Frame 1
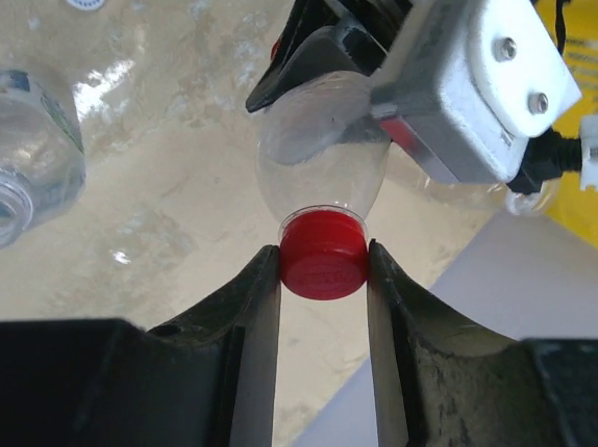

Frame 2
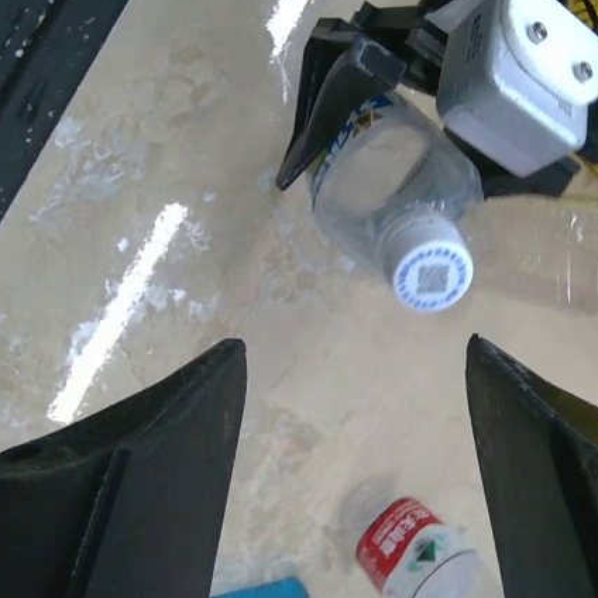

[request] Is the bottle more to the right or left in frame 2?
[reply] right
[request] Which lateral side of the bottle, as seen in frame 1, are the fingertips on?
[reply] right
